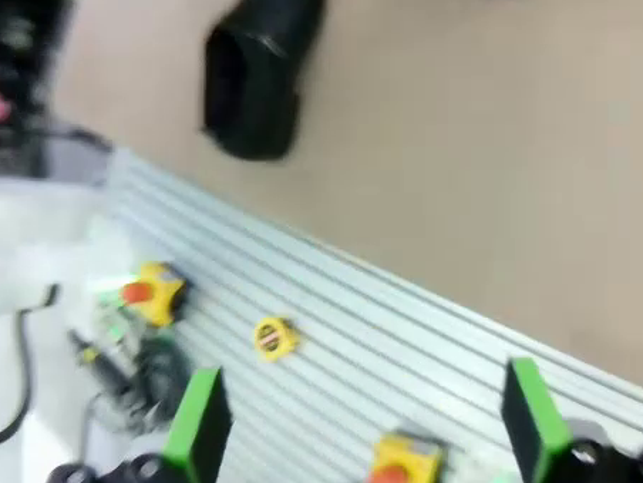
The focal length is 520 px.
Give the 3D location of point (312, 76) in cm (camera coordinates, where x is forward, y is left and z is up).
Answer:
(53.2, 1.1, 17.5)

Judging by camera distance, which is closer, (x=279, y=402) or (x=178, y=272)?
(x=279, y=402)

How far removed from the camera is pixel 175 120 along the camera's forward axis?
655 mm

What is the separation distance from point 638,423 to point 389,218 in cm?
35.6

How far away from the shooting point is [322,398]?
0.696 metres

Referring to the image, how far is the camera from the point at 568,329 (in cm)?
39.2

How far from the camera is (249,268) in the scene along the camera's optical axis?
76.6 cm

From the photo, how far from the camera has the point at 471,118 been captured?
437 mm

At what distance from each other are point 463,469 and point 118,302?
62.6 centimetres

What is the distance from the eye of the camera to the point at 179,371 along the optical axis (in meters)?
0.838

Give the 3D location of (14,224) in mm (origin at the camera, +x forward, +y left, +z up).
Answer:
(1705, 1150, 57)

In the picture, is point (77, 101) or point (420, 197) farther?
point (77, 101)

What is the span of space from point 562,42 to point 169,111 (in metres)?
0.495

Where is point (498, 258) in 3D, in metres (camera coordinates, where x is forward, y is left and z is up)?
(0.427, -0.152, -0.015)

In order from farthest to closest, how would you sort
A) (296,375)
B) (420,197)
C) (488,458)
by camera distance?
(296,375), (488,458), (420,197)

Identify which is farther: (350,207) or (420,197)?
(350,207)

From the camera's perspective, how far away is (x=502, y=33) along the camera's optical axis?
1.365 feet

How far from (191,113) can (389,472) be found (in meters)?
0.496

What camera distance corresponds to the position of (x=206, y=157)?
0.622m

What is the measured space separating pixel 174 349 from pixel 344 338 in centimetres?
34.0

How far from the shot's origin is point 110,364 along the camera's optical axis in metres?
0.937

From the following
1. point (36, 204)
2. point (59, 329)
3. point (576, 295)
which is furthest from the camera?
point (59, 329)

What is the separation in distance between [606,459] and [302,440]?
679 millimetres
